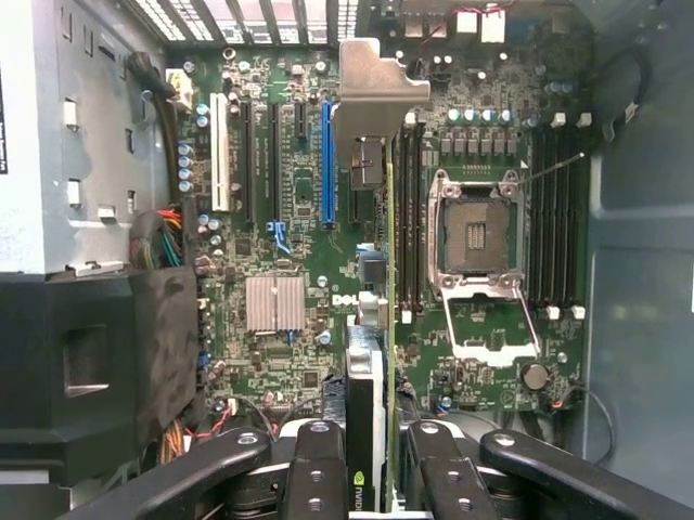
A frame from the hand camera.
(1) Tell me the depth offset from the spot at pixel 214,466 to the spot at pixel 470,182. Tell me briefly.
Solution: The gap is 0.241 meters.
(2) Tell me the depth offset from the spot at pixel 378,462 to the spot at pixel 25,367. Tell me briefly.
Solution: The gap is 0.061 meters.
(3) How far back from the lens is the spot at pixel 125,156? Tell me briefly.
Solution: 0.261 meters from the camera.
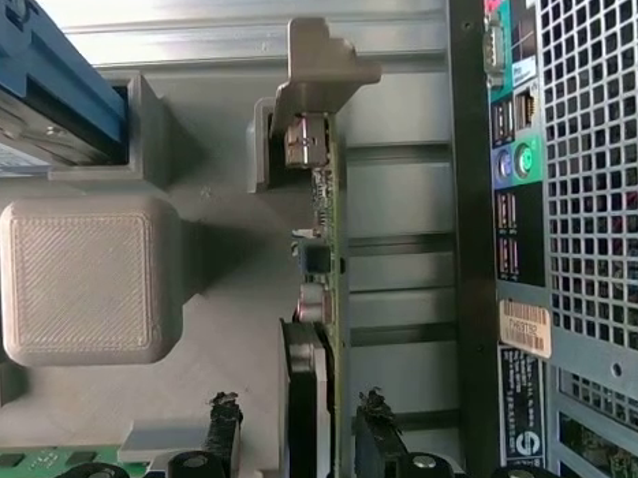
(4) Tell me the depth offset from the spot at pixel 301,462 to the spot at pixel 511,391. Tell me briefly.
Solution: The gap is 0.075 meters.
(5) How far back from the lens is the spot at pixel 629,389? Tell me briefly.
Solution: 0.151 meters from the camera.
